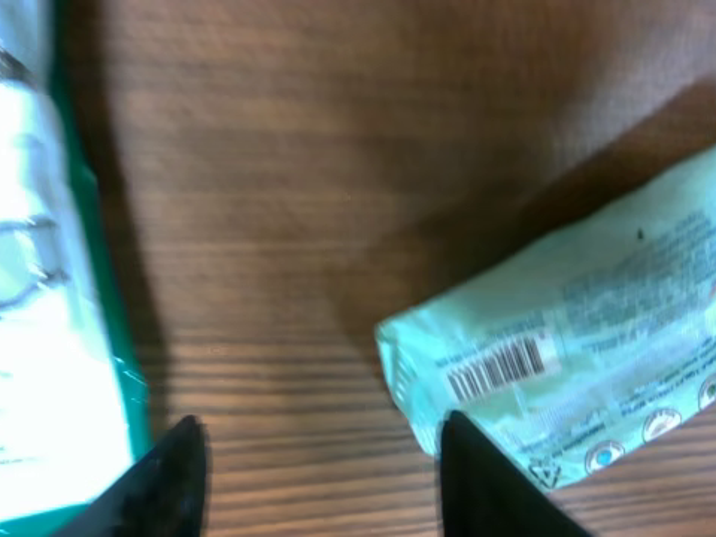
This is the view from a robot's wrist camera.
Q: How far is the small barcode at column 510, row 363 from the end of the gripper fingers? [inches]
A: 2.3 in.
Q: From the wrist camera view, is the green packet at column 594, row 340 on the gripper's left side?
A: No.
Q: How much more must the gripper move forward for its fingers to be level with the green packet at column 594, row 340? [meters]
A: 0.033 m.
